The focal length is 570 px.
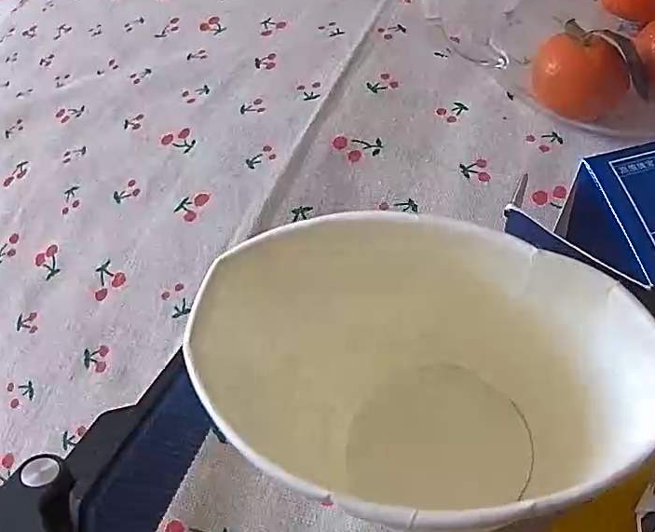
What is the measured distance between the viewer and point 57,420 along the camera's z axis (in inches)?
7.06

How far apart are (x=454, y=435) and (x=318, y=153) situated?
13.9 cm

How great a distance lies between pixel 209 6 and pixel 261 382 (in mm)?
262

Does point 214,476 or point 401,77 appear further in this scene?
point 401,77

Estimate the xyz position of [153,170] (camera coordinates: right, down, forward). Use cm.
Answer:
(-7.5, -3.8, 23.4)

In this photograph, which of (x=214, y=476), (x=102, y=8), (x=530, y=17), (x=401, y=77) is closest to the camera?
(x=214, y=476)

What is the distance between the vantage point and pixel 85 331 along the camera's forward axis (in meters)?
0.20

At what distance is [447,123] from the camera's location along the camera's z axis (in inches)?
8.75

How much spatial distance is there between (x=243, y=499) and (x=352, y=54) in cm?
19.2

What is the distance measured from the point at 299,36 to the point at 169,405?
0.707 ft

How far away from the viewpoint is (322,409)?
0.11 meters

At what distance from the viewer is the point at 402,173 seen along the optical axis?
0.698 ft

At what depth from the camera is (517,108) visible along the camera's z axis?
0.726 ft

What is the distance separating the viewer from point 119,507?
0.08 metres

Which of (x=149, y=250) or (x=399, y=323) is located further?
(x=149, y=250)

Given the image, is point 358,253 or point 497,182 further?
point 497,182

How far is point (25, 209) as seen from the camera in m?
0.24

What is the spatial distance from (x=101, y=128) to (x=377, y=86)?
13.5 cm

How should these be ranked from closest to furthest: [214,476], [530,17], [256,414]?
[256,414]
[214,476]
[530,17]

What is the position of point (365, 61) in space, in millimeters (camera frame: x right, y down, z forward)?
(16, -92, 247)

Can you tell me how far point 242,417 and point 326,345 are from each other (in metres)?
0.03

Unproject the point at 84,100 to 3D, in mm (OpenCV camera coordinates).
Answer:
(-130, -81, 273)

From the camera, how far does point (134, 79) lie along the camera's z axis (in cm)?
27.3
